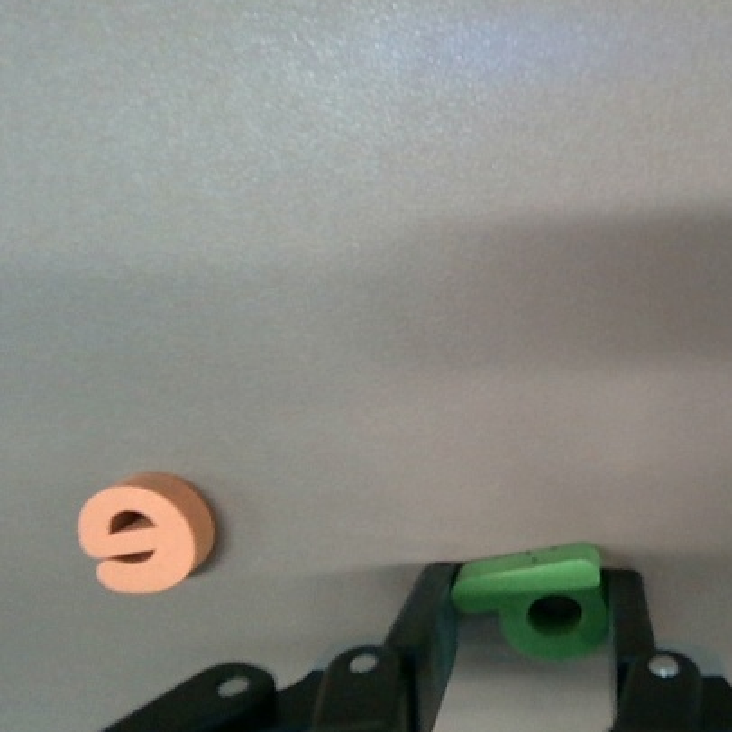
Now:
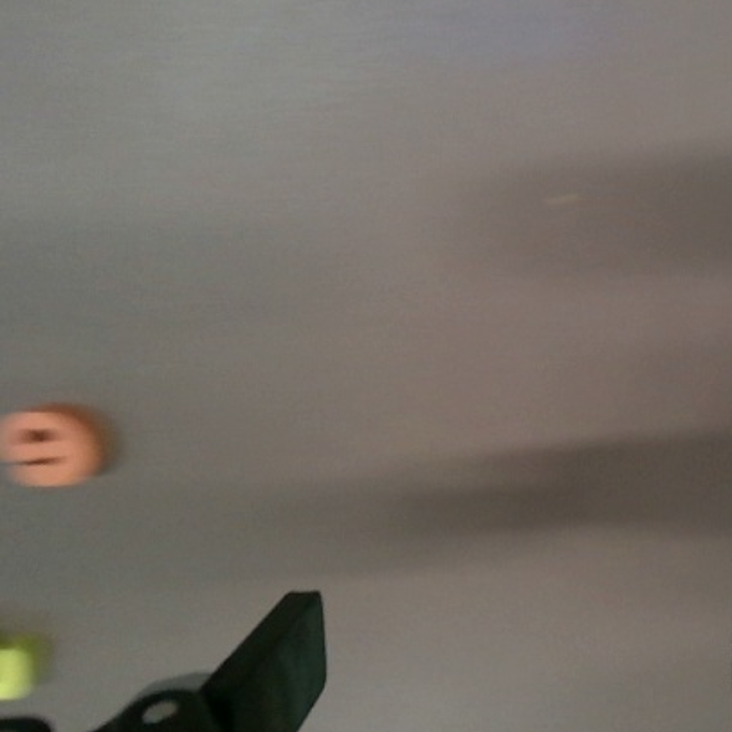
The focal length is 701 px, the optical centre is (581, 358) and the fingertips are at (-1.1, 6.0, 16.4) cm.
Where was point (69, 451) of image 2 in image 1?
[166, 541]
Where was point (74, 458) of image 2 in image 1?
[172, 551]
